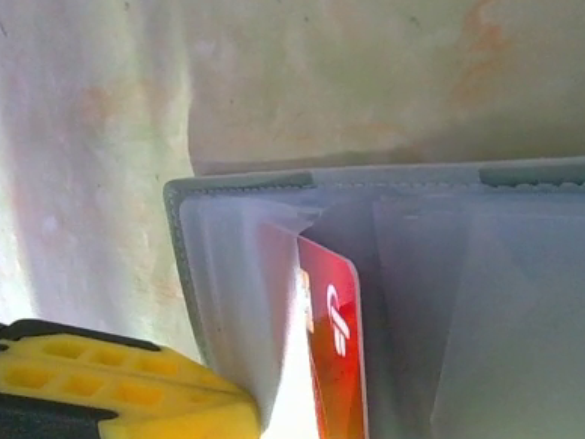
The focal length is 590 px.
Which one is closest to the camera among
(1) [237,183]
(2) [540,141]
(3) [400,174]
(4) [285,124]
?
(2) [540,141]

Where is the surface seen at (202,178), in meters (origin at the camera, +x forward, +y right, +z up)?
(0.158, -0.023, 0.011)

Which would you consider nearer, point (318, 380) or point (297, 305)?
point (318, 380)

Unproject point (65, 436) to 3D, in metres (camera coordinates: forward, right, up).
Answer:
(0.121, -0.046, -0.044)

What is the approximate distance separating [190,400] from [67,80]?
13.3cm

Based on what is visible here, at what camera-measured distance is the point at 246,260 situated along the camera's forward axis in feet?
0.479

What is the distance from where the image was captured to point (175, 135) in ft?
0.541

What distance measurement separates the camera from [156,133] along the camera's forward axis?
17.4cm

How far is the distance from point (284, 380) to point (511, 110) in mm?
87

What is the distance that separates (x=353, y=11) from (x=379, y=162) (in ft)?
0.086

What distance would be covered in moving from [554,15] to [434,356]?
59 mm

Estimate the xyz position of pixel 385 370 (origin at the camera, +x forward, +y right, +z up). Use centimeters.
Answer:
(11.2, 1.8, -2.9)

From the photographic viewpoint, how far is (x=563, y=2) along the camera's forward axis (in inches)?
2.85

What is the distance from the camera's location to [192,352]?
7.60 inches

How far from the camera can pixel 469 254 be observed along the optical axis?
90 mm

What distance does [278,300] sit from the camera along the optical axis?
137 millimetres

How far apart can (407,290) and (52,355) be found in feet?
0.311

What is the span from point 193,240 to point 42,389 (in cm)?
5.4

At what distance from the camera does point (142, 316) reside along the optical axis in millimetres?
222

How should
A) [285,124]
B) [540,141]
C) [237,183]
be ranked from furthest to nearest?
[237,183]
[285,124]
[540,141]

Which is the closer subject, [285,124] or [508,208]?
[508,208]

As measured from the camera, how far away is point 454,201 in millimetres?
91

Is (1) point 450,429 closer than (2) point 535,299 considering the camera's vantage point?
No
